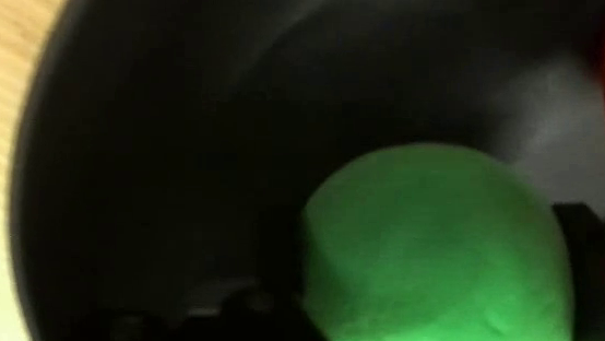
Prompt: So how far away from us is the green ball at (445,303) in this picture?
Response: roughly 13.2cm

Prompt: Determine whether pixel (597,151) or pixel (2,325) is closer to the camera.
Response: pixel (597,151)

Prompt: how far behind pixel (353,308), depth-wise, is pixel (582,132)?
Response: roughly 4.7cm

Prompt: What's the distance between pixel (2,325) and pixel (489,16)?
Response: roughly 15.5cm

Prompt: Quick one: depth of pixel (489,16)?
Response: roughly 16.5cm

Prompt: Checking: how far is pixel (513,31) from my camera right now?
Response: roughly 16.8cm

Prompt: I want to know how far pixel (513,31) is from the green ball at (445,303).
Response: roughly 6.5cm

